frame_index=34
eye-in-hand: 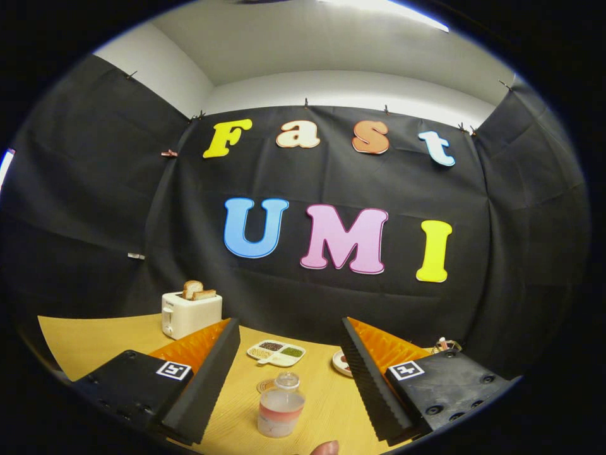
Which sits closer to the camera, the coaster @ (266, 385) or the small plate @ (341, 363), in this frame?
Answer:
the coaster
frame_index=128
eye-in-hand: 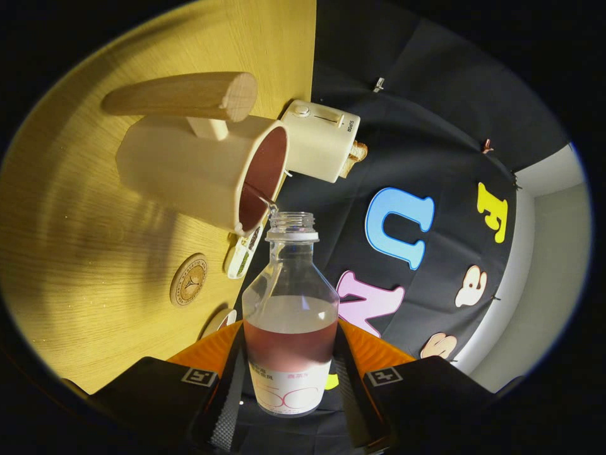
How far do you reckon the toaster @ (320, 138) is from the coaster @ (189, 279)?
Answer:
37.4 cm
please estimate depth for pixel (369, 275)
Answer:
73.2 cm
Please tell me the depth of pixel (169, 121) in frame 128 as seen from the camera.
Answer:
8.9 cm
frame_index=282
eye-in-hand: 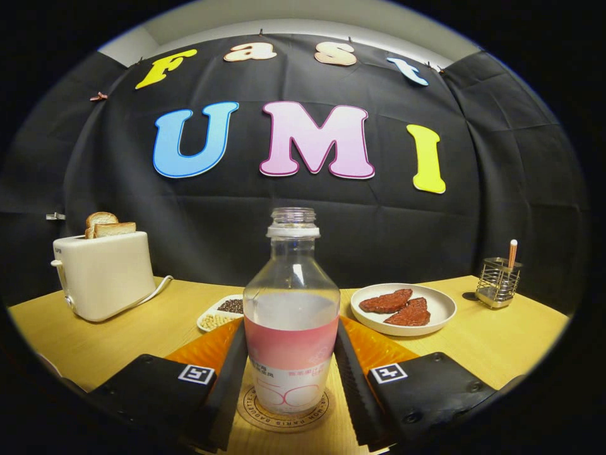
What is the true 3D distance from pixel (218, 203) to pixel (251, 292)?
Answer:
51.8 cm
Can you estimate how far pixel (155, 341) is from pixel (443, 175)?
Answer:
93.1 cm
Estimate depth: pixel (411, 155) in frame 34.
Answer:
89.8 cm
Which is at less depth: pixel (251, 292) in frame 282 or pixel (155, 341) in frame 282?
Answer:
pixel (251, 292) in frame 282
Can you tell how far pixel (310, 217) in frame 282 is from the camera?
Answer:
11.8 cm
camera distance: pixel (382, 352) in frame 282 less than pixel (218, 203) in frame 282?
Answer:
yes
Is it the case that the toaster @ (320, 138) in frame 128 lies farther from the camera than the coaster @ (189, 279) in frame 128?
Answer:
yes
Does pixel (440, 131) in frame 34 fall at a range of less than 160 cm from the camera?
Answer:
yes
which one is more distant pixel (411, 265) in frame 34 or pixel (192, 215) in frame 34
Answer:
pixel (192, 215) in frame 34
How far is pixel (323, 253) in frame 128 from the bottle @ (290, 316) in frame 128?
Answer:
64.1 cm
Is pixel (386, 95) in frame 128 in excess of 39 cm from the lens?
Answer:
yes
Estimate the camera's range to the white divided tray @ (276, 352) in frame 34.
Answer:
47.4 cm
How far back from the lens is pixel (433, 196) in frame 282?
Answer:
61.4 cm
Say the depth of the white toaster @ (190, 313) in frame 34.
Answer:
50.4 cm
